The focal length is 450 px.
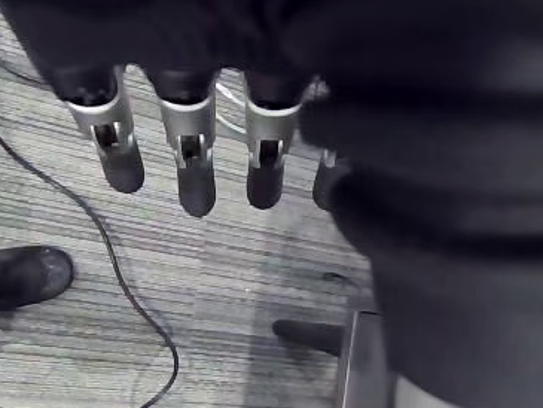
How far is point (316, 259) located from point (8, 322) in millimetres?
421

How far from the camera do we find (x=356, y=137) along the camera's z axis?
0.067 m

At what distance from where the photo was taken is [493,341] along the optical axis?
0.226 ft

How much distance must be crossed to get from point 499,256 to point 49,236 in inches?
22.45

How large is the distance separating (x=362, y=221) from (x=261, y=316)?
57.8 centimetres

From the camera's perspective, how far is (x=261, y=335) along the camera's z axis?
62.6 cm

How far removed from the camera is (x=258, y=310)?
629 mm

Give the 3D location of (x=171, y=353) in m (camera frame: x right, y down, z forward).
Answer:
(-0.135, 0.202, 0.579)

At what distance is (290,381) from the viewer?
0.634 m

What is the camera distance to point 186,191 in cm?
19.6

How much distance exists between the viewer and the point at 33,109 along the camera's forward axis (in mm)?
555

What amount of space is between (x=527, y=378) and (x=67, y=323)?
1.860 ft

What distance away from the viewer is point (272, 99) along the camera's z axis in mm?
152

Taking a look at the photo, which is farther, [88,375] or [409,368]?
[88,375]

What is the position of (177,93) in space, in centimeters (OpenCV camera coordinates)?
(-3.0, -3.5, 14.7)

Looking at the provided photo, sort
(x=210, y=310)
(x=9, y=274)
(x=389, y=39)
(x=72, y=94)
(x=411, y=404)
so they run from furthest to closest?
(x=210, y=310), (x=9, y=274), (x=72, y=94), (x=411, y=404), (x=389, y=39)

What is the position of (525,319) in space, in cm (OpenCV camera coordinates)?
(3.8, 1.7, 6.7)

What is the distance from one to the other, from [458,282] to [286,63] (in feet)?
0.157

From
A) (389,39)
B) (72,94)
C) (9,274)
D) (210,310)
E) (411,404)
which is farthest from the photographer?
(210,310)

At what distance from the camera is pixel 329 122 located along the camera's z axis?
71 mm

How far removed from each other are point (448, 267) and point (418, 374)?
0.023 meters

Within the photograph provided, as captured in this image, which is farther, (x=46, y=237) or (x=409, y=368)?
(x=46, y=237)

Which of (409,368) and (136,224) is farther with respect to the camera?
(136,224)
